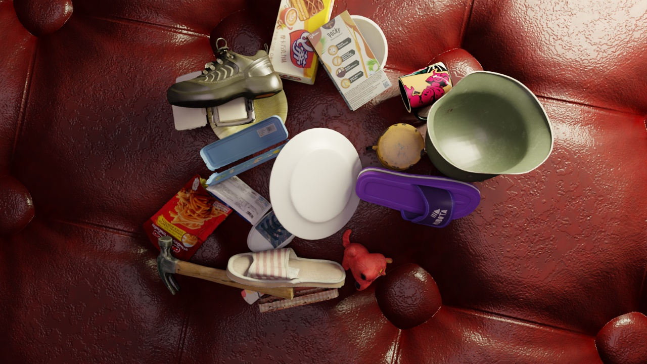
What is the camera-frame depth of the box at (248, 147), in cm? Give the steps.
Opposite edges: (207, 166), (287, 130)
True size across the line of sight: about 19.2 cm
Size in the image = sqrt((287 - 207)^2 + (166 - 130)^2) = 88 px
Focal length: about 460 px
Depth = focal length * true size / size in the image = 460 * 19.2 / 88 = 100.4 cm
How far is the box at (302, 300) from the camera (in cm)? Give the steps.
Opposite edges: (258, 305), (338, 289)
True size across the line of sight: about 18.4 cm
Size in the image = sqrt((338 - 258)^2 + (305 - 289)^2) = 82 px
Depth = focal length * true size / size in the image = 460 * 18.4 / 82 = 103.2 cm
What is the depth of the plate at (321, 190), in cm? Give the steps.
Opposite edges: (315, 127), (315, 240)
True size across the line of sight: about 24.2 cm
Size in the image = 240 - 127 = 113 px
Depth = focal length * true size / size in the image = 460 * 24.2 / 113 = 98.5 cm
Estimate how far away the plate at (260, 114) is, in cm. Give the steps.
Opposite edges: (209, 124), (288, 105)
True size across the line of sight: about 18.6 cm
Size in the image = sqrt((288 - 209)^2 + (124 - 105)^2) = 81 px
Depth = focal length * true size / size in the image = 460 * 18.6 / 81 = 105.6 cm
